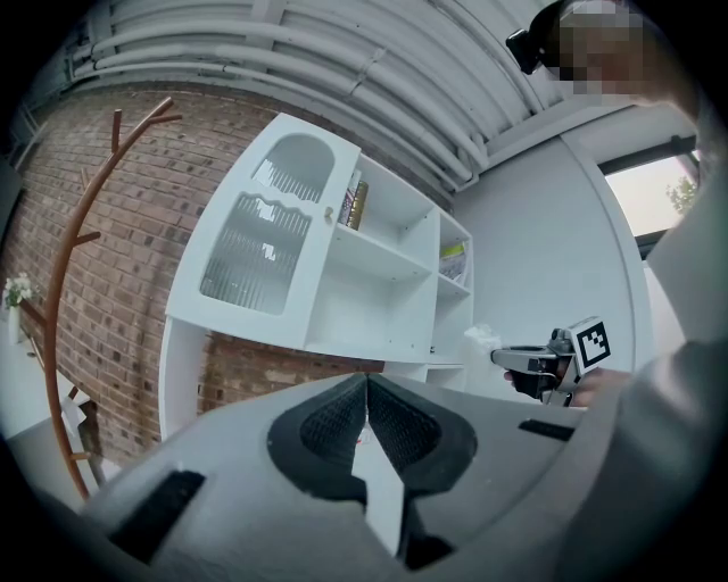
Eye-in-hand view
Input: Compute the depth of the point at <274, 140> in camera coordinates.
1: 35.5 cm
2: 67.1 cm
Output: 1: 35.5 cm
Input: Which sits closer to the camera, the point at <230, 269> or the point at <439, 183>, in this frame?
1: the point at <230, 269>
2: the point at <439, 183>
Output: 1: the point at <230, 269>
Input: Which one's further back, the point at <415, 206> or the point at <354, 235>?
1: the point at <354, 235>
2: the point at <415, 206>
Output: 2: the point at <415, 206>
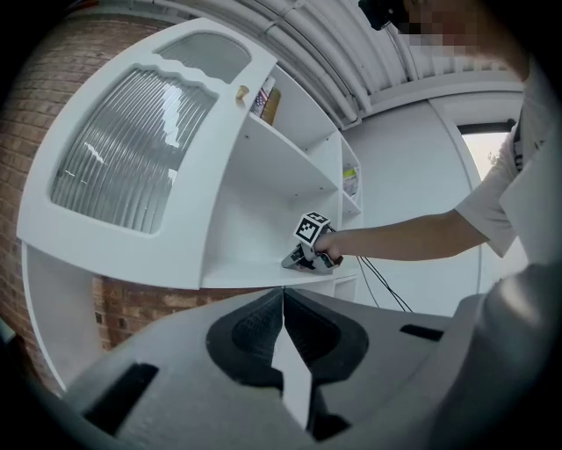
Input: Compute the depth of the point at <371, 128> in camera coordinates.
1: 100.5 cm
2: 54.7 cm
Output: 1: 100.5 cm
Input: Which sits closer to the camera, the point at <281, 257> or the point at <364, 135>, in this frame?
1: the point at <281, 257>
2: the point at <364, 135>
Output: 1: the point at <281, 257>
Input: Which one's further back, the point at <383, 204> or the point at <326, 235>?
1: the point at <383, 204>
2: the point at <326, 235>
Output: 1: the point at <383, 204>
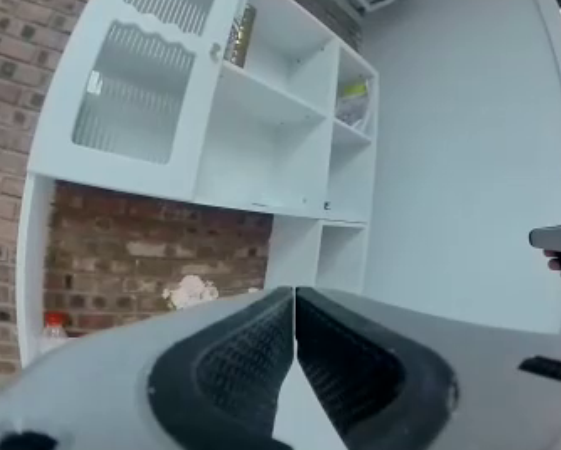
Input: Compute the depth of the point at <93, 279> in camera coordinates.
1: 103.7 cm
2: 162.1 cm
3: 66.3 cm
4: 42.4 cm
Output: 3: 66.3 cm
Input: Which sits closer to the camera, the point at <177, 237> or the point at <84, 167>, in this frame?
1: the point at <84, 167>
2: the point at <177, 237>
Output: 1: the point at <84, 167>
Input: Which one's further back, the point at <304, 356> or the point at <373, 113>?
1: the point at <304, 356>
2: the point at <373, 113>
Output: 2: the point at <373, 113>
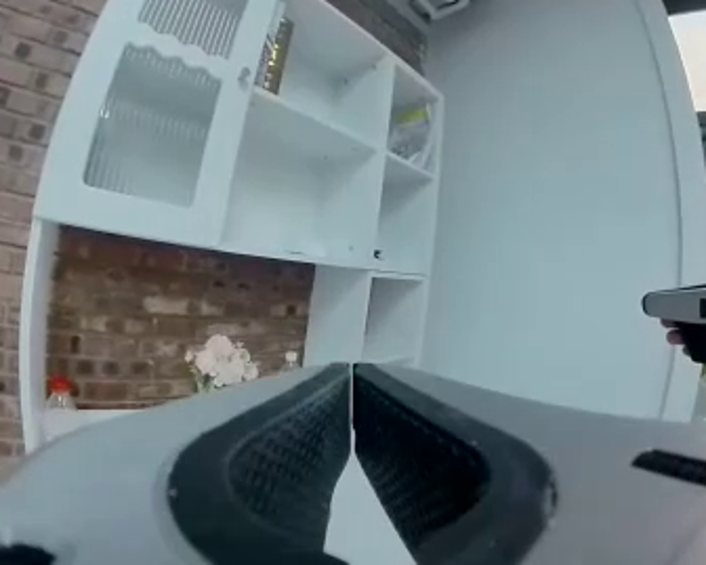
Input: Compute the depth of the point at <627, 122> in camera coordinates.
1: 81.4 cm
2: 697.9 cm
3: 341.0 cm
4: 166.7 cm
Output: 1: 81.4 cm
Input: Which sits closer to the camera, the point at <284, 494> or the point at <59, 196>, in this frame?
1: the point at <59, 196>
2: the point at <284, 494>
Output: 2: the point at <284, 494>
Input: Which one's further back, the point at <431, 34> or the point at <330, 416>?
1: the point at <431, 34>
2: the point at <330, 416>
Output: 1: the point at <431, 34>
